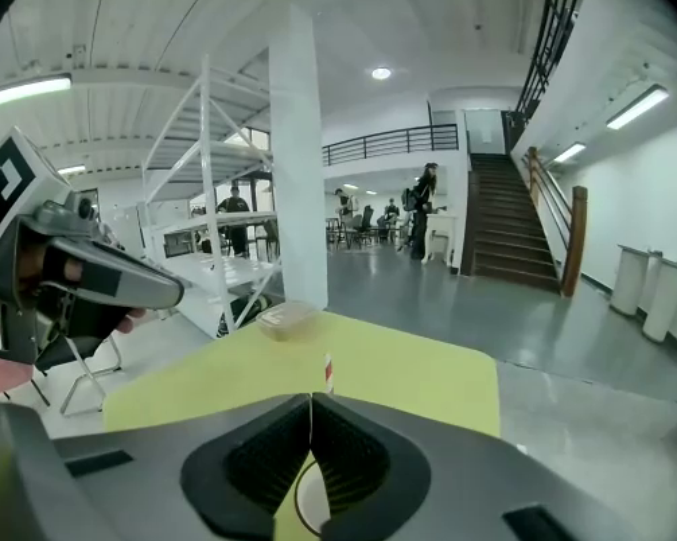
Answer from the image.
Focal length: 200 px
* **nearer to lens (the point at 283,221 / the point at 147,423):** The point at 147,423
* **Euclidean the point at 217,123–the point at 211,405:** 182.6 cm
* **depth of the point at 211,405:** 29.5 cm
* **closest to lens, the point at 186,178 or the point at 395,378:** The point at 395,378
